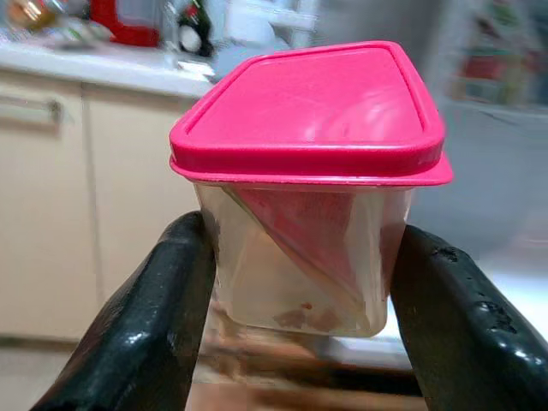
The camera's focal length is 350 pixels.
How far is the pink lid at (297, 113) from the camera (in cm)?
9.1
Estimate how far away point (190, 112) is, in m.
0.100
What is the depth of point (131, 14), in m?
0.877
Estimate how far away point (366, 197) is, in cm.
7.6
